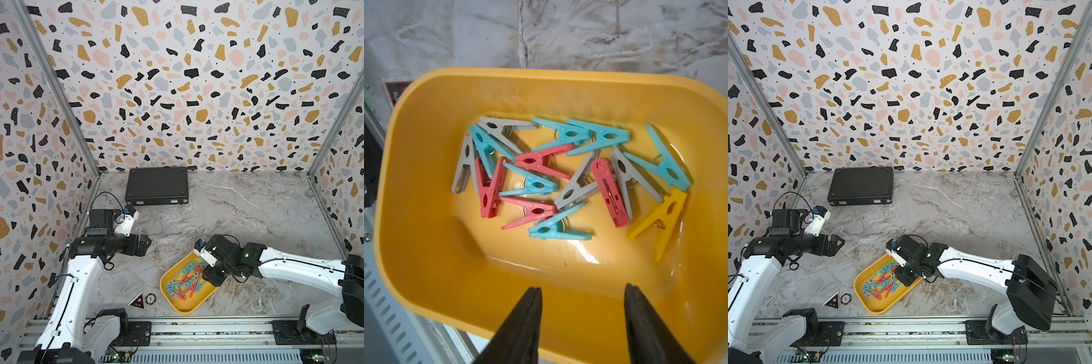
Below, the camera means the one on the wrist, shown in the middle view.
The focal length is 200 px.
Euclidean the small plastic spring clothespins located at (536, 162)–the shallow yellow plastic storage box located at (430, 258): 12 cm
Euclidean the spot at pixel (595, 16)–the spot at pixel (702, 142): 15 cm
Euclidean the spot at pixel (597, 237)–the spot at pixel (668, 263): 6 cm
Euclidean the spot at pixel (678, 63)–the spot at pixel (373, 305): 40 cm
